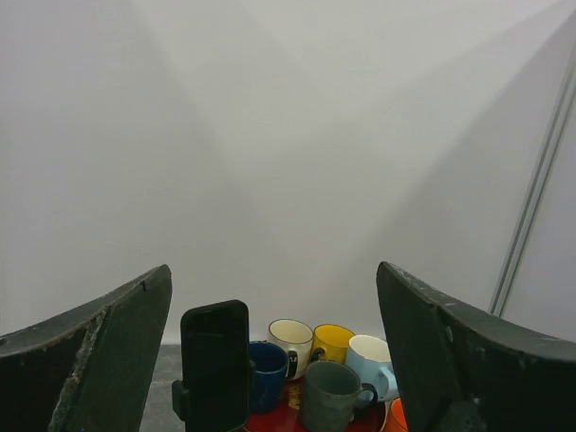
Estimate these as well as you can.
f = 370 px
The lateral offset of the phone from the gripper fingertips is 63 millimetres to the left.
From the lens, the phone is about 395 millimetres away.
